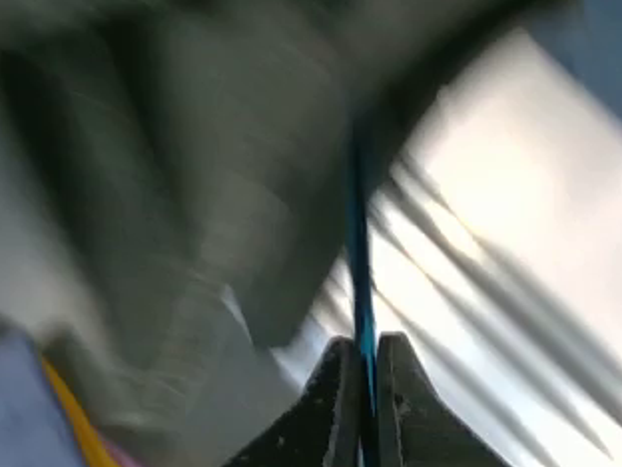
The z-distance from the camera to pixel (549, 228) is 41.7 centimetres.
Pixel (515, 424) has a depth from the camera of 44.2 centimetres.
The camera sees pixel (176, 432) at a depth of 54.1 centimetres.
